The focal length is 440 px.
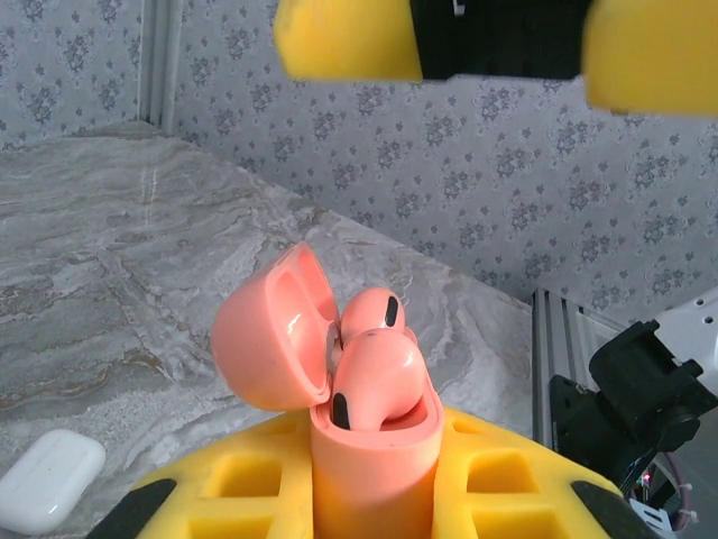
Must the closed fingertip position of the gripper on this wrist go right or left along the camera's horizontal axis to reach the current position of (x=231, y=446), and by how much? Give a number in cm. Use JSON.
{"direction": "left", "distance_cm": 2.4}

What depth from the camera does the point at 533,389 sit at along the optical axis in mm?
511

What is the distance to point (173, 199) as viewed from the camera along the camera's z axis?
1.895ft

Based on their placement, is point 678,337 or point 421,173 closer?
point 678,337

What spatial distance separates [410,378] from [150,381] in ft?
1.14

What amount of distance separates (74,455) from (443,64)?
12.20 inches

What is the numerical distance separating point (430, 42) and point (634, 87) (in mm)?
120

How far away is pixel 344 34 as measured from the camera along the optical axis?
0.469 ft

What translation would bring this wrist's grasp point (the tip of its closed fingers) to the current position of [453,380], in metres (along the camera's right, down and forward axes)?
(0.095, 0.084, 0.383)

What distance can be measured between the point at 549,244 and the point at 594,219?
72 mm

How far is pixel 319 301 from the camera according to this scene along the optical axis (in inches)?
3.33

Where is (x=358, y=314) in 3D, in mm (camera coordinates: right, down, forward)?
(-1, 8, 81)

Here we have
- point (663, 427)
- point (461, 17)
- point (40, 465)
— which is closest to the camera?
point (461, 17)

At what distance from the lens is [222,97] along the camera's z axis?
744 millimetres

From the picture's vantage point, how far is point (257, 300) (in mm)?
67

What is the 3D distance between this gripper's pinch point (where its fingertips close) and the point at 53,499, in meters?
0.26

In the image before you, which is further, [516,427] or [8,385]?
[516,427]

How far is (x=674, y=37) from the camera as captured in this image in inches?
2.37

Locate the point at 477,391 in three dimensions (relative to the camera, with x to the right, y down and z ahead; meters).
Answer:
(0.122, 0.130, 0.474)

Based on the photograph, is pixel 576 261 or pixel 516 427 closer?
pixel 516 427

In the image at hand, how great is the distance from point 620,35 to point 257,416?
0.36 meters

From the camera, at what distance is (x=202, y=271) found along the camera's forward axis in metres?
0.48

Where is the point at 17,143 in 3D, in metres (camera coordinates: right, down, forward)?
(-0.466, -0.170, 0.584)

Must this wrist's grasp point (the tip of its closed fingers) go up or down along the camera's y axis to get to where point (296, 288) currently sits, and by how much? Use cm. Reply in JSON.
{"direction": "up", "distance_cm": 3.2}

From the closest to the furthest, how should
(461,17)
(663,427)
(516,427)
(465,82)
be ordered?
(461,17) < (663,427) < (516,427) < (465,82)

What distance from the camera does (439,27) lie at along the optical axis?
16.8 cm

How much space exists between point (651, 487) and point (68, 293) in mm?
601
